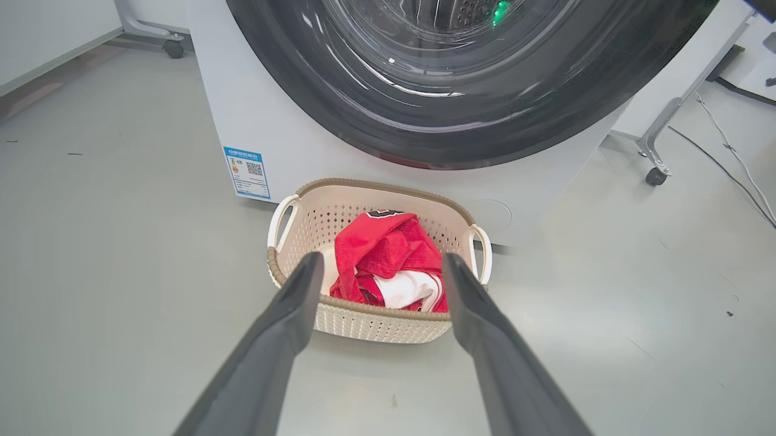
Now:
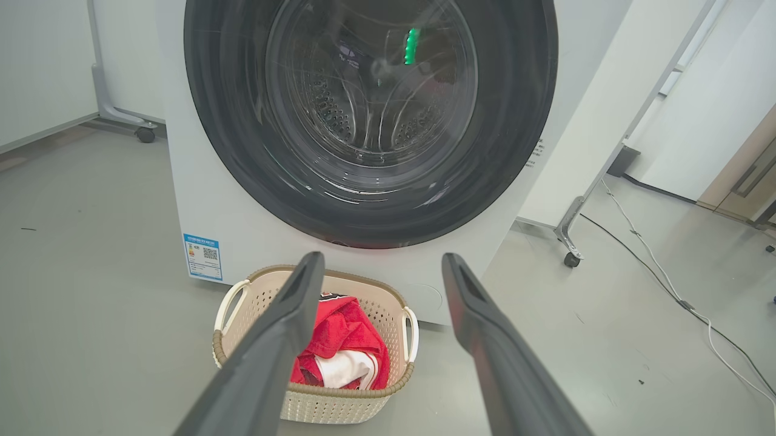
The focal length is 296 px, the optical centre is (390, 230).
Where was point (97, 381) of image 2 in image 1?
[159, 300]
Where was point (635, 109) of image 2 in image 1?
out of view
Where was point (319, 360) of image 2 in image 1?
[378, 279]
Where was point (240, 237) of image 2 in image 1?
[284, 147]
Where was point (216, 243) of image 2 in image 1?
[258, 156]
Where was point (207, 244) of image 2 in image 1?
[250, 158]
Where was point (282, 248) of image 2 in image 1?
[331, 160]
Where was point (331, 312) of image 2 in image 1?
[390, 230]
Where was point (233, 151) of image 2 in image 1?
[264, 27]
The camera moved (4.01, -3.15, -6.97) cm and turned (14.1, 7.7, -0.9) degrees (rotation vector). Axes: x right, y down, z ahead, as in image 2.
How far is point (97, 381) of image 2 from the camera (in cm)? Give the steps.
Match in image 1: (159, 300)
Lens distortion: too large to triangulate
Estimated depth ≈ 37.0 cm
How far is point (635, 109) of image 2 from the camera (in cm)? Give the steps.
Match in image 1: out of view, so can't triangulate
Estimated depth ≈ 89.3 cm
